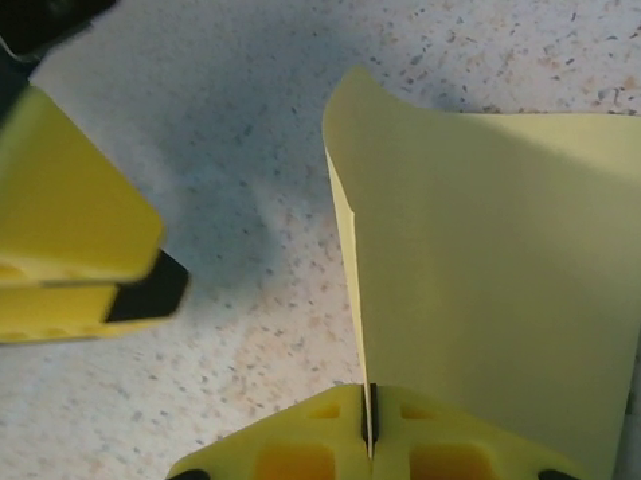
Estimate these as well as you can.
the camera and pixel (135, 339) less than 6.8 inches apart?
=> No.
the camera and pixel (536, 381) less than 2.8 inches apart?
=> No.
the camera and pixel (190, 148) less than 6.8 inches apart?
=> No.
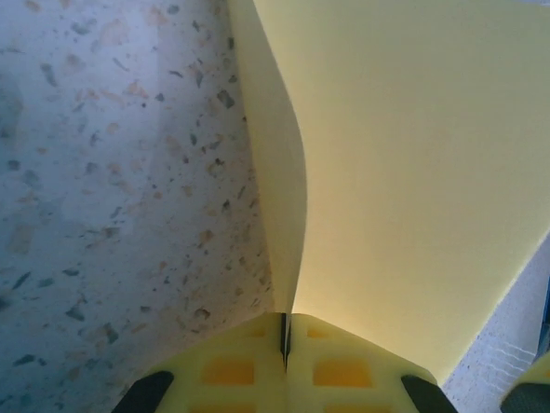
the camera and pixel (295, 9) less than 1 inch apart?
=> No.
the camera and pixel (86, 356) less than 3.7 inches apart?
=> Yes.
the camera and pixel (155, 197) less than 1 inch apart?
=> No.
